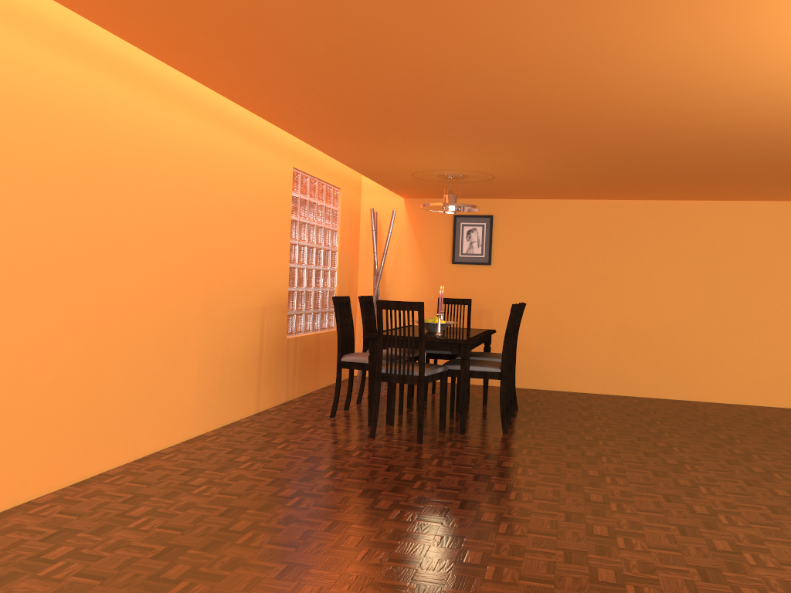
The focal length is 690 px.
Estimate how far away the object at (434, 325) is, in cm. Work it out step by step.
Edges: (414, 323), (455, 326)
Physical span ≈ 28.3 cm
Apparent span = √((455 − 414)² + (326 − 323)²) = 41 px
Depth = focal length × physical span / apparent span = 690 × 28.3 / 41 = 476.3 cm
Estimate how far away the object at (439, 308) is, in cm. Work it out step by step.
Edges: (441, 286), (439, 336)
Physical span ≈ 33.2 cm
Apparent span = √((441 − 439)² + (336 − 286)²) = 50 px
Depth = focal length × physical span / apparent span = 690 × 33.2 / 50 = 458.2 cm
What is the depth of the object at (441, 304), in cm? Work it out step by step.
Edges: (442, 285), (441, 318)
Physical span ≈ 24.0 cm
Apparent span = √((442 − 441)² + (318 − 285)²) = 33 px
Depth = focal length × physical span / apparent span = 690 × 24.0 / 33 = 501.8 cm
